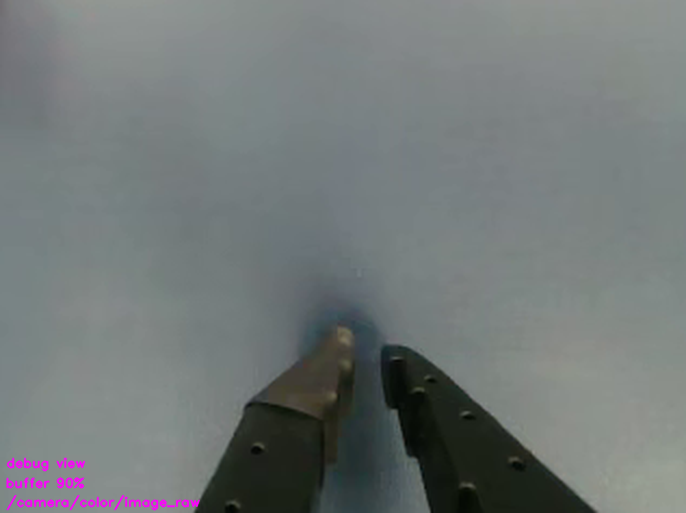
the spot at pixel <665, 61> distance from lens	5.6 inches
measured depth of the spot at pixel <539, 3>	5.5 inches
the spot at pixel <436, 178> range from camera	5.4 inches
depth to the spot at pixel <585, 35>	5.5 inches
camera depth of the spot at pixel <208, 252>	5.3 inches
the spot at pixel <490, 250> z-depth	5.5 inches
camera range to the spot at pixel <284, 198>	5.3 inches
